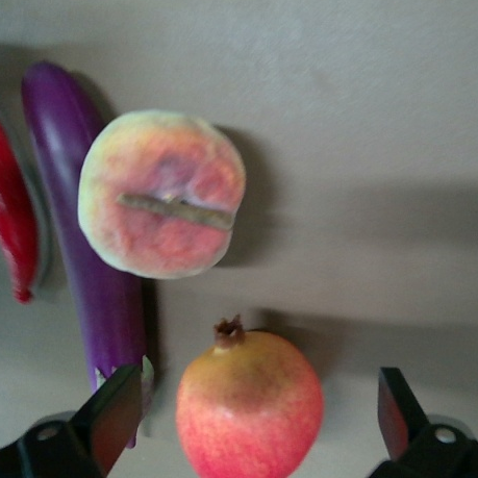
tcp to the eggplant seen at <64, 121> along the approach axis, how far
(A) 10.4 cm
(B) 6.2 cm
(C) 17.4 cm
(B)
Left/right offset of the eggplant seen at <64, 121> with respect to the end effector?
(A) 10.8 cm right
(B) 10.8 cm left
(B)
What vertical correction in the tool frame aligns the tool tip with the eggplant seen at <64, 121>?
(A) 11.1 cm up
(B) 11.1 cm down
(A)
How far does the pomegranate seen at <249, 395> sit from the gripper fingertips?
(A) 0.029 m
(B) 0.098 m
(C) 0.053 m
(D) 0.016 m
(A)
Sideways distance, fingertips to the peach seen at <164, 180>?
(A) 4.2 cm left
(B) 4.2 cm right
(A)
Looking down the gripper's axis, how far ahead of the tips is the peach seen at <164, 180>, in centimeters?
1.4 cm.
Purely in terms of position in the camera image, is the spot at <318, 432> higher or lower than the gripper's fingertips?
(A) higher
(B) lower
(B)
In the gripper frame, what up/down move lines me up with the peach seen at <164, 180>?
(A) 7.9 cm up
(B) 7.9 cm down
(A)
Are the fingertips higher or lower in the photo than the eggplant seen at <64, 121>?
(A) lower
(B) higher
(A)
